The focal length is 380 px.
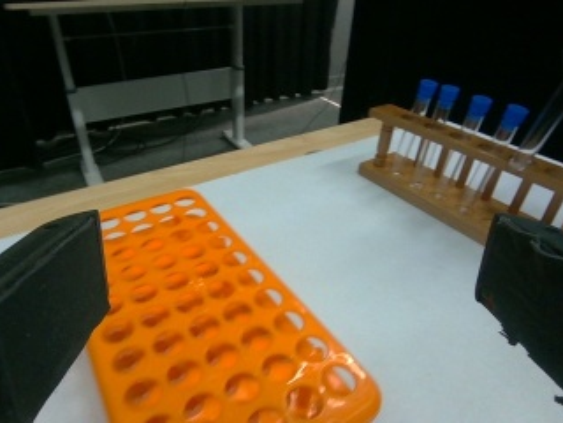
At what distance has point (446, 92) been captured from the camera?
389 millimetres

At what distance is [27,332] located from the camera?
6.0cm

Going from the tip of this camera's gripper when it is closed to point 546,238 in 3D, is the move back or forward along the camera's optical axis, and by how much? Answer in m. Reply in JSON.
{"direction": "back", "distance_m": 0.037}

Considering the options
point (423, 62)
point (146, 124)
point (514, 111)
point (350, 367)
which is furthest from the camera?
point (146, 124)

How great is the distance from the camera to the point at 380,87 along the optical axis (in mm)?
1465

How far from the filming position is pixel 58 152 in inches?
73.48

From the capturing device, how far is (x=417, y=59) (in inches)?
50.95

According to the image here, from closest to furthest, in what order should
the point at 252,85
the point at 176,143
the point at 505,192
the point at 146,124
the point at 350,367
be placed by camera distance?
the point at 350,367 < the point at 505,192 < the point at 176,143 < the point at 146,124 < the point at 252,85

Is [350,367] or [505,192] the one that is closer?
[350,367]

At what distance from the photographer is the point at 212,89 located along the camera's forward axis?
1836mm

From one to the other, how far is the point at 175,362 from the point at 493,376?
212 millimetres

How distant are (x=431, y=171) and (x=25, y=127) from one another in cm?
149.1

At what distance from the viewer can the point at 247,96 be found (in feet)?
8.034

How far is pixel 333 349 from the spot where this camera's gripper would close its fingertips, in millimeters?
128

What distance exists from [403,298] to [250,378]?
168 millimetres

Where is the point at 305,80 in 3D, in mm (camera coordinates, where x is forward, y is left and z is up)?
(2674, -161, 912)

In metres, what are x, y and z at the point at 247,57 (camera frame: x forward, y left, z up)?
(2.310, 0.211, 0.935)

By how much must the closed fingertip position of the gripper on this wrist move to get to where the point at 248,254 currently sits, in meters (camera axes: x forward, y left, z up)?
(0.167, 0.026, -0.024)

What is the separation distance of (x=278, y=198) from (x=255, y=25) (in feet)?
6.915

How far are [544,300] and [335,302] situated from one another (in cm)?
24.5

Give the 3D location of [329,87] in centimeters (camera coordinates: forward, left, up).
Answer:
(287.7, -35.5, 92.4)

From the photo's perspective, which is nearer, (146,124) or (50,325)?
(50,325)

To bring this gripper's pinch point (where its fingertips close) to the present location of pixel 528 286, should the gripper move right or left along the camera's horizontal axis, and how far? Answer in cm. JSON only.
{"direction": "right", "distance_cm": 4.7}

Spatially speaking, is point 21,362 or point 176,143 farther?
point 176,143

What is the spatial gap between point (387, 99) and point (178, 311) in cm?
138.8

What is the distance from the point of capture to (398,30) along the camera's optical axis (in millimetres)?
1330

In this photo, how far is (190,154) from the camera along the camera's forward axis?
190.8 centimetres
